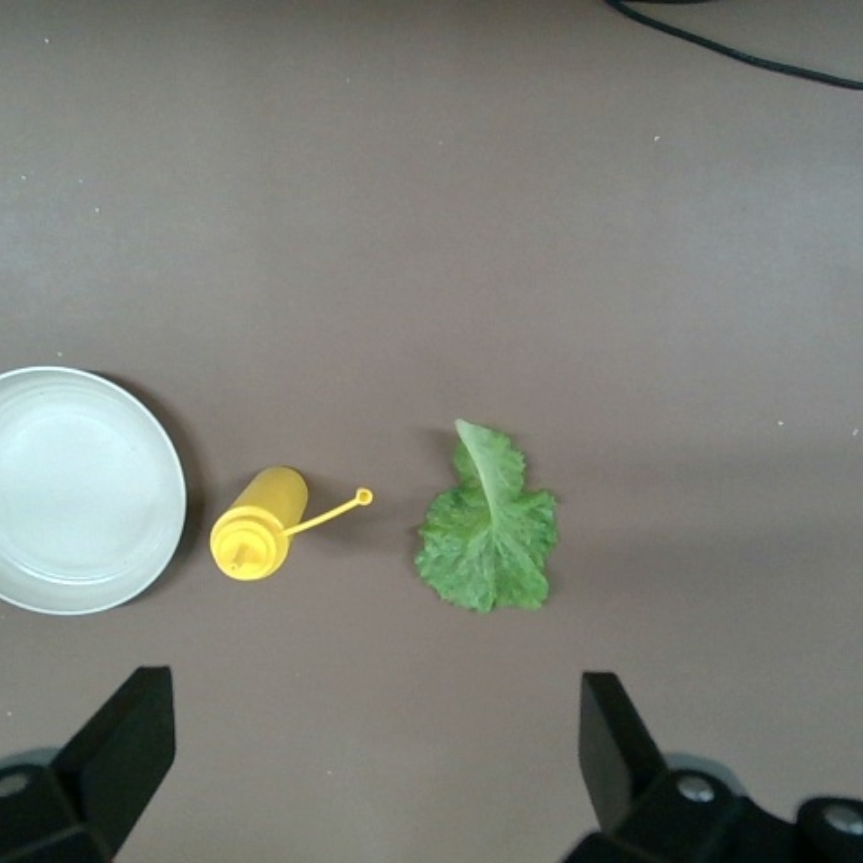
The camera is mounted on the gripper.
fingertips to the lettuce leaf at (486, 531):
15.5 inches
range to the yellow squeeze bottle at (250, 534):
16.4 inches
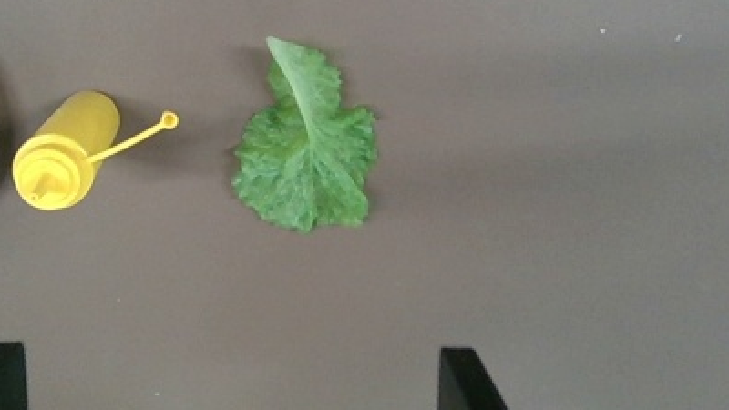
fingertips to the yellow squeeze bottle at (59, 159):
10.9 inches
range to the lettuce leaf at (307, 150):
21.7 inches
